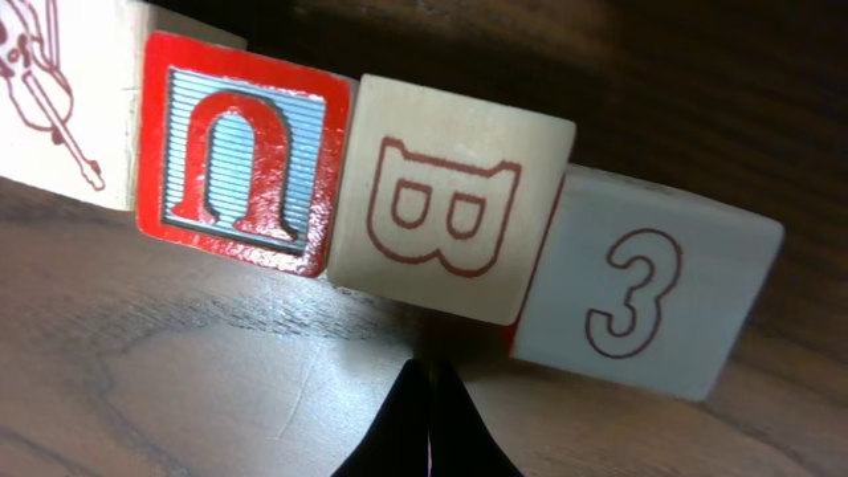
Identify whether the number block at (657, 256) is left or right of the gripper in the image. The number block at (657, 256) lies to the gripper's right.
camera view, up or down, to get the fingers pointed at the number block at (657, 256) In the camera picture, the vertical way to aim at the number block at (657, 256) is up.
